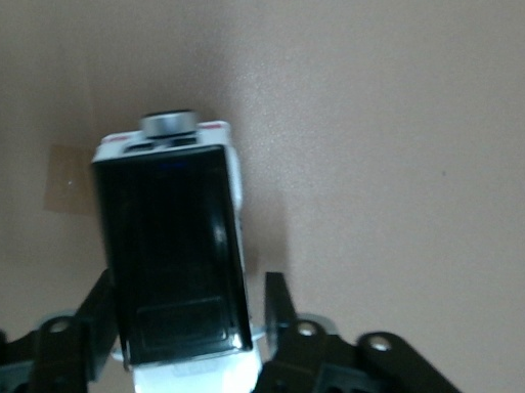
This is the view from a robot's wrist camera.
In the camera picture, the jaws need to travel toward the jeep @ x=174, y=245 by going up.
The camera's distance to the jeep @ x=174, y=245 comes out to 5.0 inches.
